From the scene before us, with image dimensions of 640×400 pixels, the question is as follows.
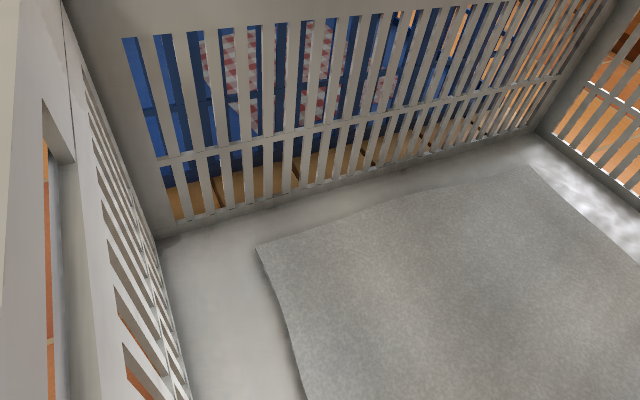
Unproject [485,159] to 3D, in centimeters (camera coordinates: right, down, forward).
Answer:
(20.2, -5.0, 45.2)

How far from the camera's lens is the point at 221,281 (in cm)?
30.6

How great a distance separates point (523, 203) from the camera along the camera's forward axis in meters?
0.401

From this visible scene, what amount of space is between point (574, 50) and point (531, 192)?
0.543 feet

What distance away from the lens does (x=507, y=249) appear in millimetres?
356

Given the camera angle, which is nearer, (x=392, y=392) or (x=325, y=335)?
(x=392, y=392)

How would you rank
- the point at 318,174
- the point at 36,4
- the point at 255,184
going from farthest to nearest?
the point at 255,184
the point at 318,174
the point at 36,4

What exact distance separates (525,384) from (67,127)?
319 mm

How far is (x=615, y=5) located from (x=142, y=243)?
501 millimetres

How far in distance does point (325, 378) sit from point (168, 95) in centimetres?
39.0

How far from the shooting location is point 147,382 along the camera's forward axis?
0.415ft

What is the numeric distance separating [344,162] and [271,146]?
0.453 ft

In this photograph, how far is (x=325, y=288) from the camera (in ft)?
1.007

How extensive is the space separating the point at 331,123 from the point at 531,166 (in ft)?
0.925

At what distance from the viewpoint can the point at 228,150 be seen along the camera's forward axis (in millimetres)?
291

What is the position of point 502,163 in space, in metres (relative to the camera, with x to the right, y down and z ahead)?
(0.222, -0.044, 0.450)

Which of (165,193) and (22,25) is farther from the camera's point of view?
(165,193)

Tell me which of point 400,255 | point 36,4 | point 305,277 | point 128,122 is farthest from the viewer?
point 400,255

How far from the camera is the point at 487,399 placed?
0.262 metres

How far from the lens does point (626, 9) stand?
0.378 meters

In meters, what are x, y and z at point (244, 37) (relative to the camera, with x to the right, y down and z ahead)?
(-0.048, -0.103, 0.233)

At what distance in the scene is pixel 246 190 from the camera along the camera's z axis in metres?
0.334

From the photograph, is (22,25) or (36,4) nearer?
(22,25)
